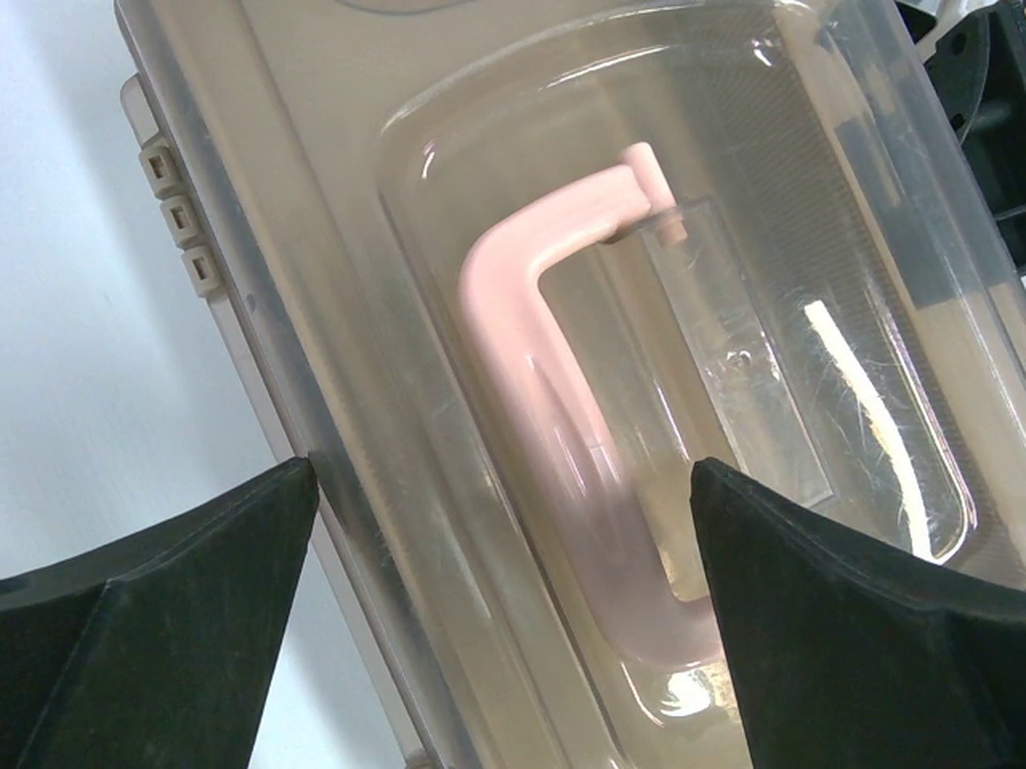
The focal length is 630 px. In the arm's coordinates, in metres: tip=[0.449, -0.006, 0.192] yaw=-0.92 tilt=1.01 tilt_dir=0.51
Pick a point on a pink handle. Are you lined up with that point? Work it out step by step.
Pink handle: pixel (529, 359)
Going straight down, the gripper lands at: (501, 471)
Offset right in the picture ≈ 0.002 m
Offset up in the picture ≈ 0.024 m
Picture right, in the arm's axes = (cos(yaw), sin(yaw)) = (cos(-0.92), sin(-0.92)) = (0.606, -0.796)
Picture up, in the arm's axes = (-sin(yaw), cos(yaw)) = (0.796, 0.606)
Move = offset right × picture right + offset up × picture up = 0.002 × (0.606, -0.796) + 0.024 × (0.796, 0.606) = (0.020, 0.013) m
New position = tip + move = (0.449, -0.006) + (0.020, 0.013) = (0.469, 0.007) m
Length of the move = √(0.020² + 0.013²) = 0.024 m
Lined up (within 0.02 m)? 0.024 ≥ 0.02, so no
